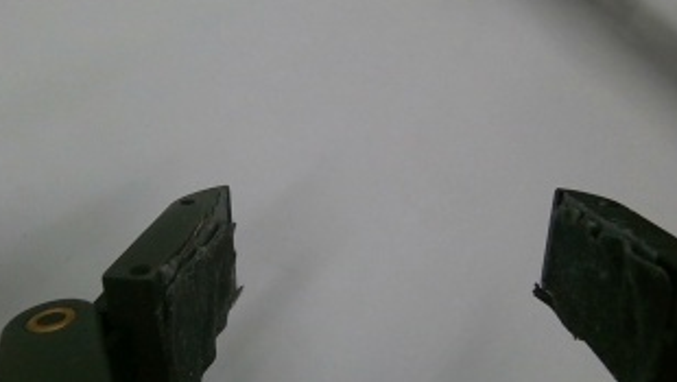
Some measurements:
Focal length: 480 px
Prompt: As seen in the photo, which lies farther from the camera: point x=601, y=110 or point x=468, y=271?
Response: point x=601, y=110

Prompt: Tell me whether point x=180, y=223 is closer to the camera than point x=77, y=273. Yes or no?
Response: yes

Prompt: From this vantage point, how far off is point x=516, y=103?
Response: approx. 253mm

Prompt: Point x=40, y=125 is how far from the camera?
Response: approx. 158mm

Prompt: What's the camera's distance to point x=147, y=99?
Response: approx. 177mm

